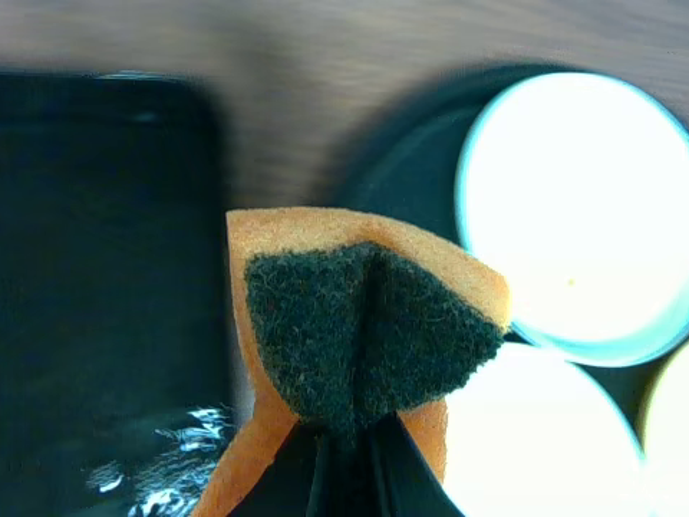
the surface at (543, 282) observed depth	29 centimeters
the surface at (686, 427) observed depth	31 centimeters
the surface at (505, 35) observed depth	33 centimeters
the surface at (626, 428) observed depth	28 centimeters
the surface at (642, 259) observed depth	32 centimeters
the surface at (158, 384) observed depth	23 centimeters
